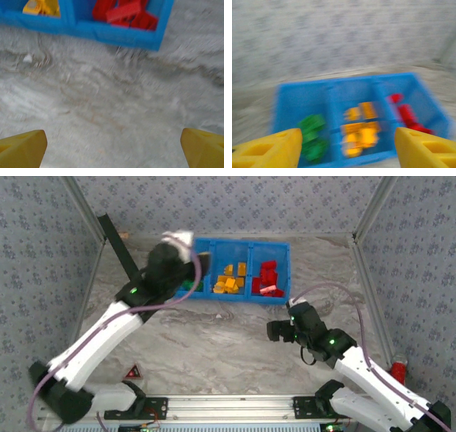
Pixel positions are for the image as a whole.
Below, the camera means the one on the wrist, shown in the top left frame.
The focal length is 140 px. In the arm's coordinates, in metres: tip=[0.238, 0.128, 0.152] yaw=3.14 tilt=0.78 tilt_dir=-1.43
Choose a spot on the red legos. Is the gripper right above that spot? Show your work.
Red legos: at (122, 14)
Going straight down, the gripper lands at: (126, 132)
Error right in the picture: about 0.006 m (measured in the arm's xy plane; from this camera angle, the point appears left of the landing spot)
Error up in the picture: about 0.201 m
Picture right, in the arm's axes = (cos(yaw), sin(yaw)) = (cos(3.14), sin(3.14)) = (-1.000, 0.002)
Picture up, in the arm's axes = (-sin(yaw), cos(yaw)) = (-0.002, -1.000)
Move = error right * picture right + error up * picture up = 0.006 * (-1.000, 0.002) + 0.201 * (-0.002, -1.000) = (-0.006, -0.201) m
New position = tip + move = (0.238, 0.128) + (-0.006, -0.201) = (0.232, -0.073) m
Distance to move = sqrt((-0.006)^2 + (-0.201)^2) = 0.201 m
Lined up (within 0.02 m)? 0.201 >= 0.02, so no
